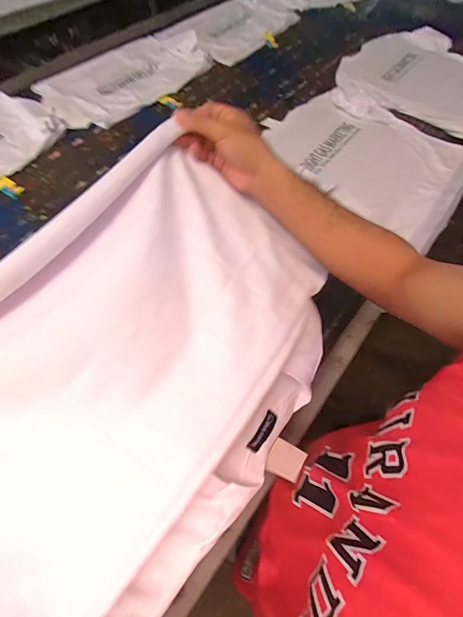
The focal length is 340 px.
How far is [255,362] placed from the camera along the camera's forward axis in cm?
37.7

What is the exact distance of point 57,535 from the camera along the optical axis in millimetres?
281

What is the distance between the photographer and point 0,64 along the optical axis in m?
1.727

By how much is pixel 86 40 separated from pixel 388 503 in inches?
83.06

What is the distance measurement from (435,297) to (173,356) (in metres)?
0.295

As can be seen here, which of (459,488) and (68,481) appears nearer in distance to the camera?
(459,488)

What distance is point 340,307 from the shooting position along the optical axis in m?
0.700

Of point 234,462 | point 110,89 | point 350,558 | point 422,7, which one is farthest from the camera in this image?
point 422,7

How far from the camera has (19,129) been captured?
3.173 feet

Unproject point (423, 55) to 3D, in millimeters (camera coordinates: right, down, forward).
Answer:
(664, -876, 1162)

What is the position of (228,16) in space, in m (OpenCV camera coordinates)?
(-0.012, -1.033, 1.199)

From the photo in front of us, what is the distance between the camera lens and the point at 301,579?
320mm

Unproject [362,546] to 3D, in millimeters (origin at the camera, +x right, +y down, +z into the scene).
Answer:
(97, 175, 254)

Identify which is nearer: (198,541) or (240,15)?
(198,541)

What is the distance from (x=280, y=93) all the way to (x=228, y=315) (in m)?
0.950

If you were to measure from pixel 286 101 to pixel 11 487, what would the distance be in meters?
1.138

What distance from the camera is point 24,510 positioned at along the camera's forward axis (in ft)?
0.931

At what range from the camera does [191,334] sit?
0.381m

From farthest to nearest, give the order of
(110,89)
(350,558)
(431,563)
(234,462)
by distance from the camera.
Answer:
(110,89) → (234,462) → (350,558) → (431,563)

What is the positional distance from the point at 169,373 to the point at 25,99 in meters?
1.048

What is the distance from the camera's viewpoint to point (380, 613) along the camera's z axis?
0.667 feet

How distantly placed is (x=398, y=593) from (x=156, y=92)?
125.6 centimetres

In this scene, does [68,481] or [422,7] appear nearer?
[68,481]
